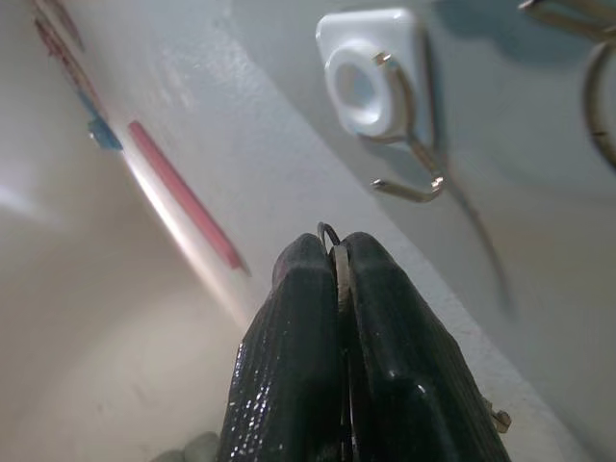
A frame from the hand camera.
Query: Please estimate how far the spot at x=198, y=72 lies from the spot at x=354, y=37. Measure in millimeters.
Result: 176 mm
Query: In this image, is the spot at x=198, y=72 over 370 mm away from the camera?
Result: No
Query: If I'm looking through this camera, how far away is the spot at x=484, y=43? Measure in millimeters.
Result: 81 mm
